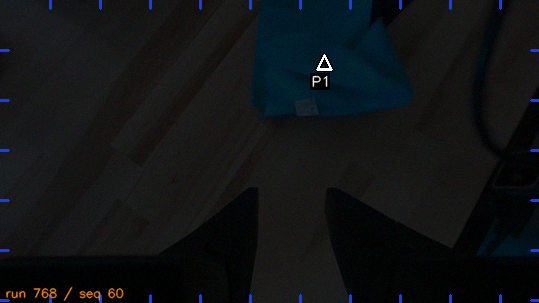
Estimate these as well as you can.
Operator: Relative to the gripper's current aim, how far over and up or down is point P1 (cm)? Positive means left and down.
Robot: -3.8, -4.9
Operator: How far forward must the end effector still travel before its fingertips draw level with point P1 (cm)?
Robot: 16.8
